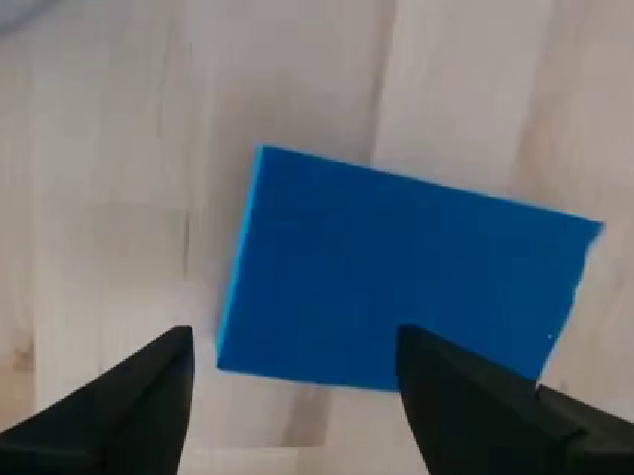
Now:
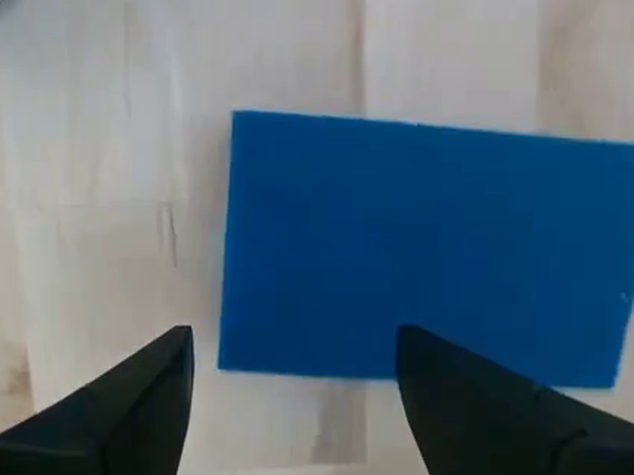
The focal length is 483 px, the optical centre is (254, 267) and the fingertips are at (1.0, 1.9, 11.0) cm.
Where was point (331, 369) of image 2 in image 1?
[317, 375]
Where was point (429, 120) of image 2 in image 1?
[425, 176]
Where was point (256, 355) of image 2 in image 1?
[253, 358]
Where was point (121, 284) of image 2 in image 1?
[133, 280]
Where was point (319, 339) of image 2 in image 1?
[308, 350]
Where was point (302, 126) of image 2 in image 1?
[319, 167]
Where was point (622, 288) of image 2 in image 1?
[550, 328]
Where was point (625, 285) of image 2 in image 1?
[552, 325]
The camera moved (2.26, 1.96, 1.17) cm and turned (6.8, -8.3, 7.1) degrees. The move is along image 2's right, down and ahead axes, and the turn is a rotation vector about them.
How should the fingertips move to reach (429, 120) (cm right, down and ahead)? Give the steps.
Match in image 1: (425, 176)
Lens distortion: small
With the camera's turn undone = (425, 176) rotated by (-6.8, 8.3, -7.1) degrees = (494, 205)
Parallax in y = 205 - 120 = 85 px
Pixels from centre = 205 - 267 = -62 px
Depth = (focal length * move down - pixels from centre * move ahead) / parallax = (483 * 1.96 - (-62) * 1.17) / 85 = (946.68 - (-72.54)) / 85 = 1019.22 / 85 = 12.0 cm
Right of the camera = (x - centre x) * depth / focal length = (429 - 254) * 12.0 / 483 = 4.3 cm
Down from the camera = (y - centre y) * depth / focal length = (120 - 267) * 12.0 / 483 = -3.7 cm
Offset = (right, down, depth) - fingertips = (4.3, -3.7, 12.0) - (1.0, 1.9, 11.0) = (3.3, -5.6, 1.0) cm
Would the fingertips close on that exact spot? no
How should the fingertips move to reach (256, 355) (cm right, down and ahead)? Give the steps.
Match in image 1: (253, 358)
Lens distortion: small
With the camera's turn undone = (253, 358) rotated by (-6.8, 8.3, -7.1) degrees = (340, 415)
Parallax in x = 340 - 256 = 84 px
Pixels from centre = 340 - 254 = 86 px
Depth = (focal length * move right - pixels from centre * move ahead) / parallax = (483 * 2.26 - 86 * 1.17) / 84 = (1091.58 - 100.62) / 84 = 990.96 / 84 = 11.8 cm
Right of the camera = (x - centre x) * depth / focal length = (256 - 254) * 11.8 / 483 = 0.0 cm
Down from the camera = (y - centre y) * depth / focal length = (355 - 267) * 11.8 / 483 = 2.1 cm
Offset = (right, down, depth) - fingertips = (0.0, 2.1, 11.8) - (1.0, 1.9, 11.0) = (-1.0, 0.2, 0.8) cm
Would the fingertips close on that exact spot? maybe
